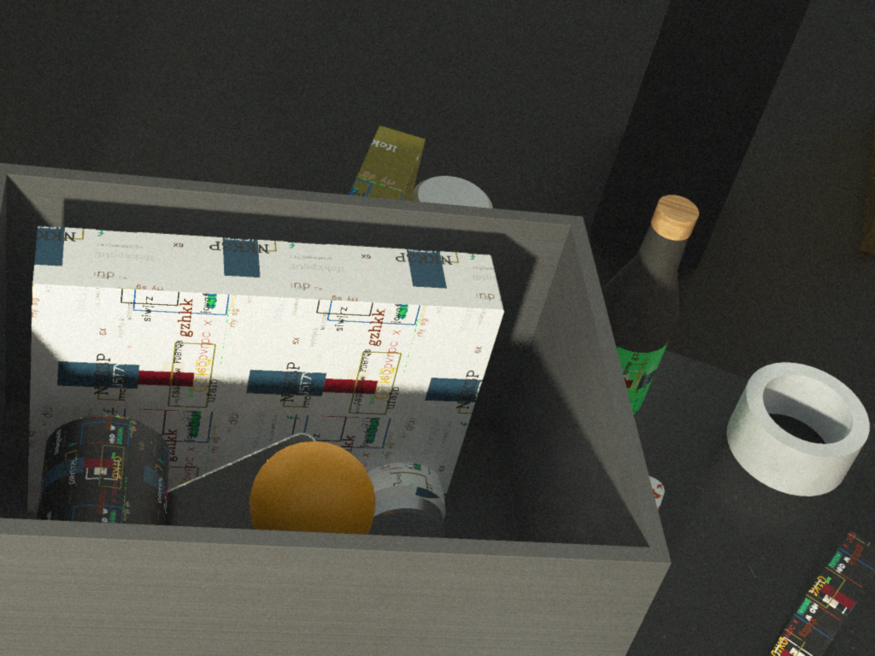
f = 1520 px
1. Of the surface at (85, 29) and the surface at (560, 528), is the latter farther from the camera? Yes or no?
No
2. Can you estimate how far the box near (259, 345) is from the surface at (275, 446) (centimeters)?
7.6 centimetres
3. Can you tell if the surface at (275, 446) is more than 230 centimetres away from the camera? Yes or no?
No
